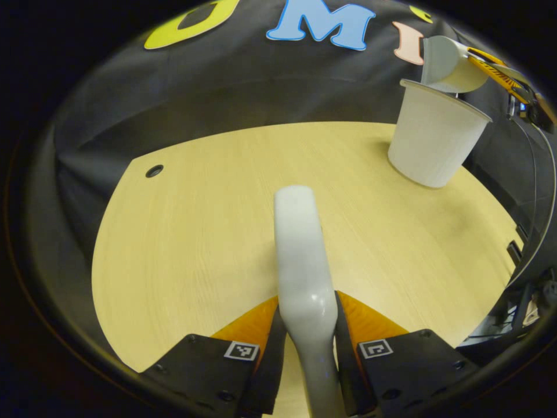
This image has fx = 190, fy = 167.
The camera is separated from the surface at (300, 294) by 10.3 centimetres.
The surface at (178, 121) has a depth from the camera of 44.4 centimetres.
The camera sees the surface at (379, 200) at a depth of 33.3 centimetres.
